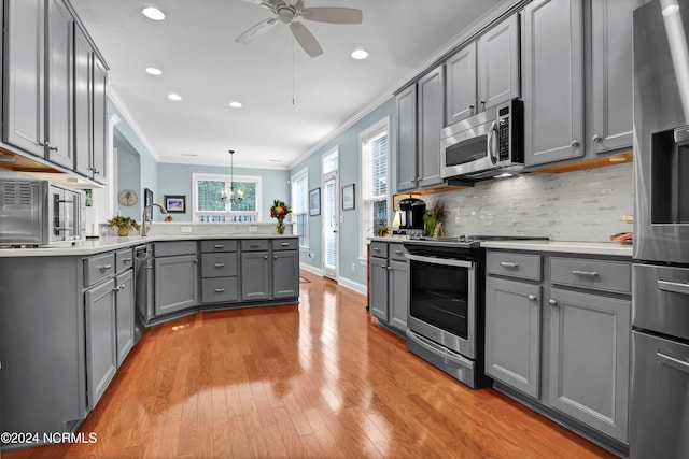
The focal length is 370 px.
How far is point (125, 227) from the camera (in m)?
3.74
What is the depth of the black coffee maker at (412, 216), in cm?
356.4
